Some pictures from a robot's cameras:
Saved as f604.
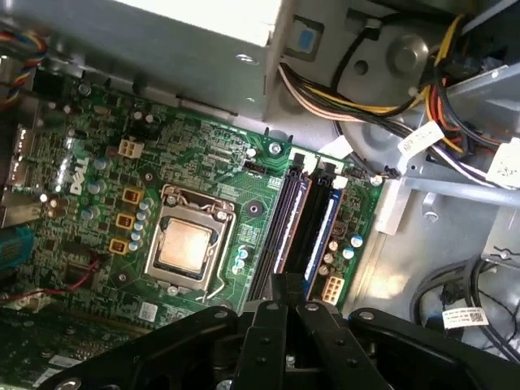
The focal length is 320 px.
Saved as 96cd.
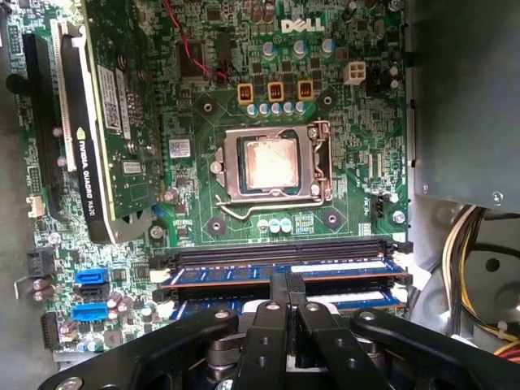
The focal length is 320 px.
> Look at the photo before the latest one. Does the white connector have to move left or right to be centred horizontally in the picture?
Right
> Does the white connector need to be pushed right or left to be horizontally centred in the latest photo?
Left
